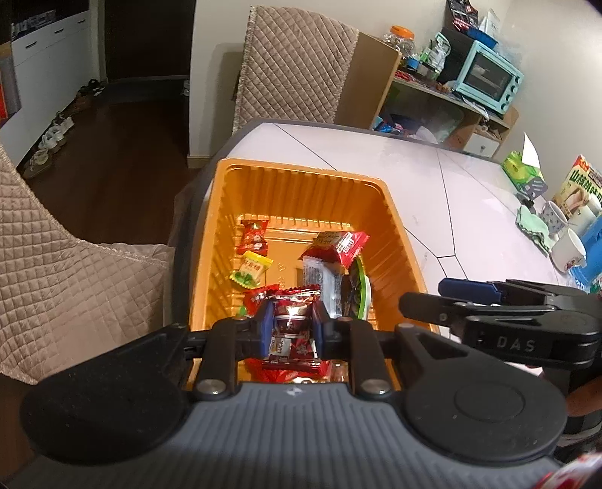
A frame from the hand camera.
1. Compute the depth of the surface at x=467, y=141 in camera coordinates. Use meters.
I'd estimate 1.176m.
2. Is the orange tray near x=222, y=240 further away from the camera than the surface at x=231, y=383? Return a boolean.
True
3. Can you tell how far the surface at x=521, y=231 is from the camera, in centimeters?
The surface at x=521, y=231 sits about 51.1cm away.
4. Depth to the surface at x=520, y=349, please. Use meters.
About 0.093m.
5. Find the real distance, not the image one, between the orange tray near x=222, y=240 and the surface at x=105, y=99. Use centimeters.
Roughly 259.8cm.
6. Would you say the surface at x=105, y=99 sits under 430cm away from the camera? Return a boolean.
True
